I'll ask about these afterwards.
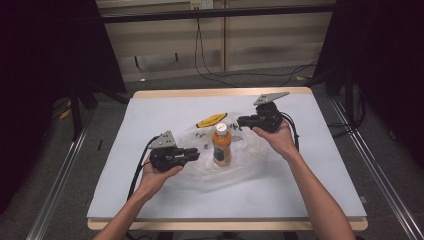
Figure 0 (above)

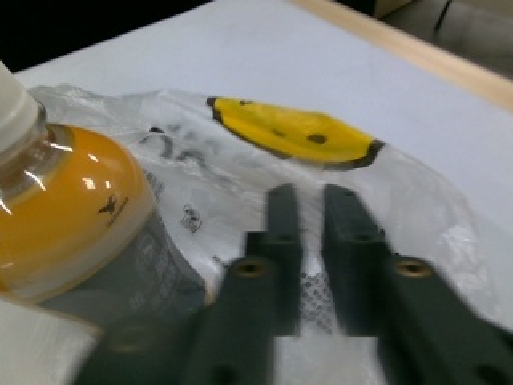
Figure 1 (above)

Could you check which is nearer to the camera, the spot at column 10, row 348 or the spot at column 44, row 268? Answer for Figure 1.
the spot at column 44, row 268
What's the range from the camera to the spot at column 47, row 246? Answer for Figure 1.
about 9.6 cm
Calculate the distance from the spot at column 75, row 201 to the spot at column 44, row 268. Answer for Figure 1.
about 2.0 cm
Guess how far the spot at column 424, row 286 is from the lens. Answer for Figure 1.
about 6.1 cm
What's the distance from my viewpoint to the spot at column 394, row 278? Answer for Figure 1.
about 6.4 cm
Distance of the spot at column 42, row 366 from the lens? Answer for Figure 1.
about 20.8 cm
